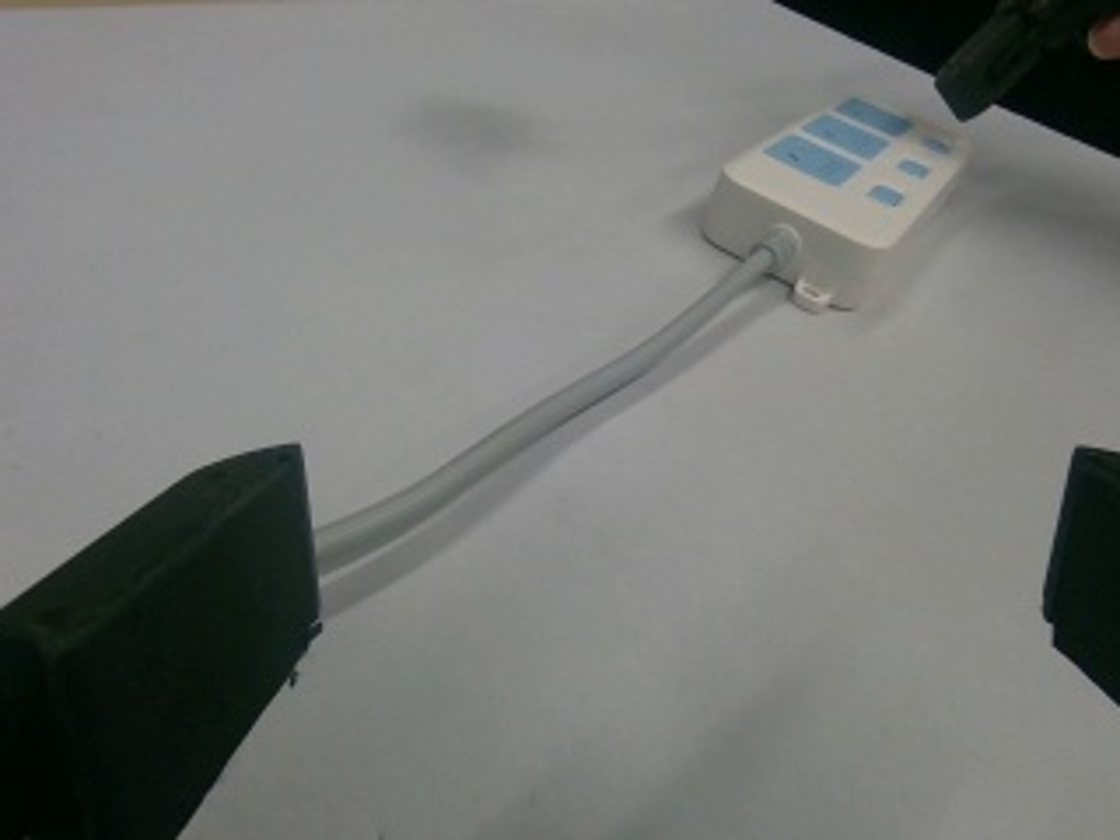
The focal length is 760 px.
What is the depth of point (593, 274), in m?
0.270
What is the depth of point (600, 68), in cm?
41.4
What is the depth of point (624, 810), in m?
0.144
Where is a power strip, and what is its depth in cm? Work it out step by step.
Location: (848, 176)
Opposite edges: (753, 147), (913, 241)
Span in the image = sqrt((913 - 753)^2 + (241 - 147)^2) = 186 px
Real span ≈ 7.4 cm
Depth = focal length * real span / span in the image = 760 * 7.4 / 186 = 30.2 cm
